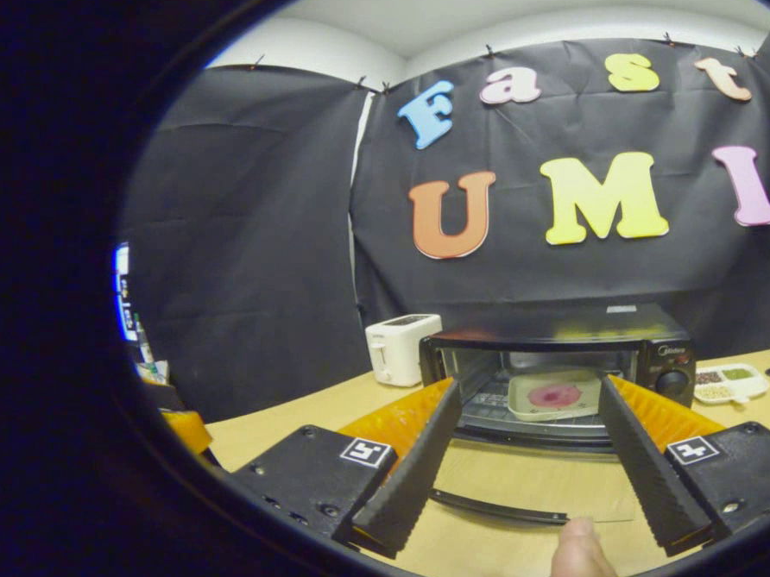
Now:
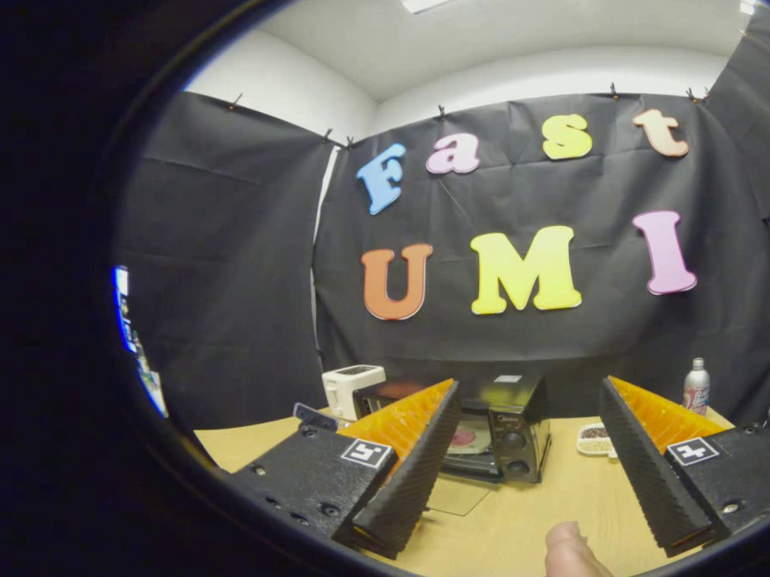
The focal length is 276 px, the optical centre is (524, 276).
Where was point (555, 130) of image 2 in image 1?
[619, 66]
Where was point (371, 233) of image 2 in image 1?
[419, 167]
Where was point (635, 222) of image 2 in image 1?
[714, 154]
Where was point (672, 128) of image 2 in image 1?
[732, 76]
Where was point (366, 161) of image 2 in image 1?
[408, 100]
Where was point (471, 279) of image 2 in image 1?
[543, 207]
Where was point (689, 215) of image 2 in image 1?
[764, 153]
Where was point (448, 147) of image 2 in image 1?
[503, 80]
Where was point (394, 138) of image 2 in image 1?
[439, 77]
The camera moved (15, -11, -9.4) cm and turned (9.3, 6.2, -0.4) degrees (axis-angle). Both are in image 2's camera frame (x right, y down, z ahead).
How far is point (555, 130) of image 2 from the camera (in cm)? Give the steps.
In image 1: (619, 66)
Lens distortion: too large to triangulate
Depth by eye ≈ 97.4 cm
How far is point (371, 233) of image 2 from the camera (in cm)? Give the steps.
In image 1: (419, 167)
Lens distortion: too large to triangulate
Depth by eye ≈ 101.0 cm
